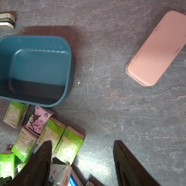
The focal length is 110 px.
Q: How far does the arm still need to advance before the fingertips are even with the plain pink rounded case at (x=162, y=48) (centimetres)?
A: 19.4 cm
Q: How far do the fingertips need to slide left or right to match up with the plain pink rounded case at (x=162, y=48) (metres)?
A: 0.178 m to the right
